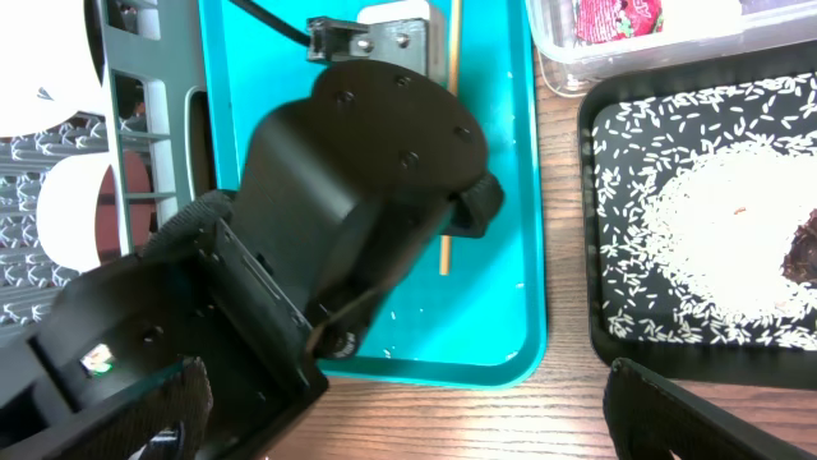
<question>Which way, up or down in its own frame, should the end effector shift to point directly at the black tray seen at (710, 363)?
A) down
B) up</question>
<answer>A</answer>
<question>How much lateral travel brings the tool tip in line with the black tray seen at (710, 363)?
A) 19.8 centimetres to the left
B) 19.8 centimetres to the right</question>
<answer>B</answer>
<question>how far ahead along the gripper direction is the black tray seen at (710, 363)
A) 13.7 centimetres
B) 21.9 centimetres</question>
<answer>A</answer>
